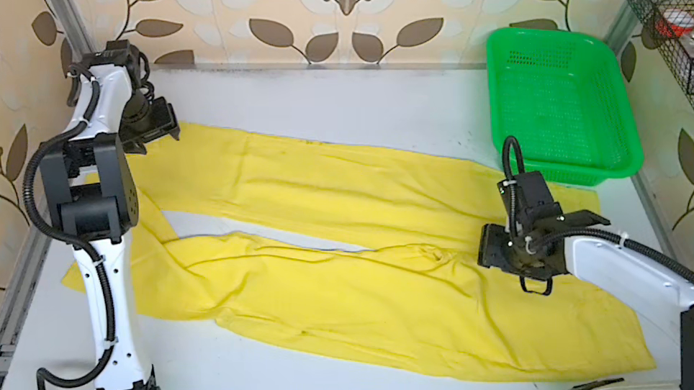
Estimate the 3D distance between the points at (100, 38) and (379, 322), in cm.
85.8
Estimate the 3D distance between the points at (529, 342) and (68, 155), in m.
0.737
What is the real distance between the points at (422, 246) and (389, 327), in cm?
15.1
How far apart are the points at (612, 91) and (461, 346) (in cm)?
61.2
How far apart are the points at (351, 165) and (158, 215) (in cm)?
37.9
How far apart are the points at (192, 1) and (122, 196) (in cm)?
59.5
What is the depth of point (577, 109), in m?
1.150
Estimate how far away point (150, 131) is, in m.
0.950
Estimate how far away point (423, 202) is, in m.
0.993
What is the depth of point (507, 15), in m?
1.155
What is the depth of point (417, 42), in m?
1.212
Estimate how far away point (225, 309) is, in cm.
85.5
